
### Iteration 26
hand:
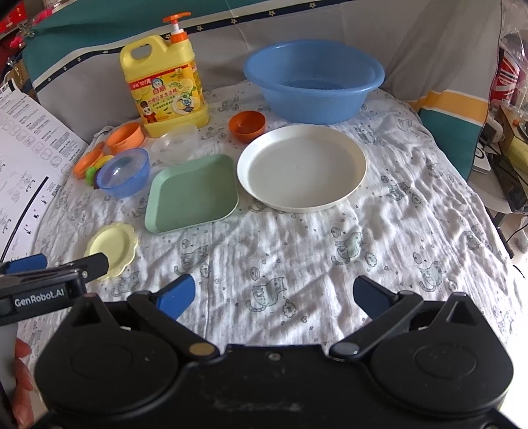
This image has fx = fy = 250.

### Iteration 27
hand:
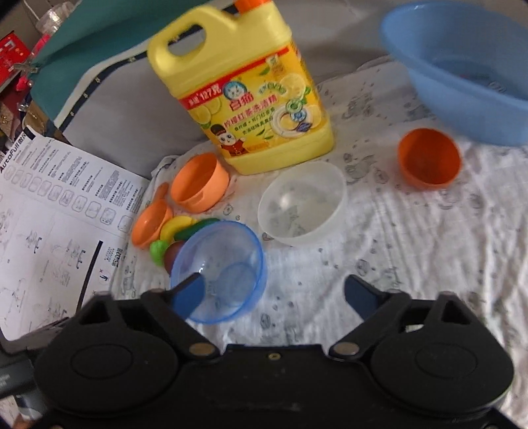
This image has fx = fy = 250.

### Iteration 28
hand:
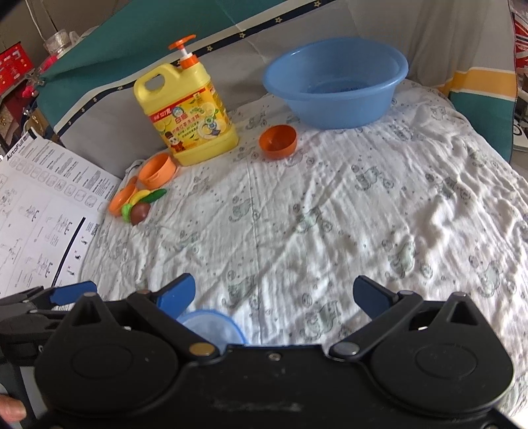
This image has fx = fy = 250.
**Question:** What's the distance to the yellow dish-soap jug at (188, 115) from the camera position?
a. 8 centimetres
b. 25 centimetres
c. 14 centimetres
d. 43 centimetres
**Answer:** d. 43 centimetres

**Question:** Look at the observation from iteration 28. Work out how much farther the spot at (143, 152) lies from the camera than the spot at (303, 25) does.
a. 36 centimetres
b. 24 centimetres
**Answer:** b. 24 centimetres

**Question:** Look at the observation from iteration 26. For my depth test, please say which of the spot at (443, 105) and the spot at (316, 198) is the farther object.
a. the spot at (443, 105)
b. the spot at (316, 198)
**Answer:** a. the spot at (443, 105)

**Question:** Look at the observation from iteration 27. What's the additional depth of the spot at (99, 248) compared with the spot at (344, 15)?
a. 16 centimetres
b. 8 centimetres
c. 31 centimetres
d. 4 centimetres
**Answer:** a. 16 centimetres

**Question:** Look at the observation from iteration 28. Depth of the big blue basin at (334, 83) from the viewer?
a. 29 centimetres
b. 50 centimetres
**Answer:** b. 50 centimetres

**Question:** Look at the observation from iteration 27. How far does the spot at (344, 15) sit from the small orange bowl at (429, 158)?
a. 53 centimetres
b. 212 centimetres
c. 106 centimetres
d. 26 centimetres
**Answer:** d. 26 centimetres

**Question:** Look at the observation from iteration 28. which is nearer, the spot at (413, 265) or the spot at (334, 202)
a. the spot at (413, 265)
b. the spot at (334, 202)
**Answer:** a. the spot at (413, 265)

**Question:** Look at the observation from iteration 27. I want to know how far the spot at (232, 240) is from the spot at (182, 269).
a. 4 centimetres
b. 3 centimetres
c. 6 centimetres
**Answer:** c. 6 centimetres

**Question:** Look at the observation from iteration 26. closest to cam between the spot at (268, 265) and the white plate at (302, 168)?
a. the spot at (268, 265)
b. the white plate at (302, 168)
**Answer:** a. the spot at (268, 265)

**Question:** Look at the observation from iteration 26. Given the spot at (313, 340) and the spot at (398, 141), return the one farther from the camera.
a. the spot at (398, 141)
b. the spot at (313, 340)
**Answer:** a. the spot at (398, 141)

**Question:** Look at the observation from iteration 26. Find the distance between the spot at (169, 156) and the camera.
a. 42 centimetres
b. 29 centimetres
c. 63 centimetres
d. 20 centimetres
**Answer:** a. 42 centimetres

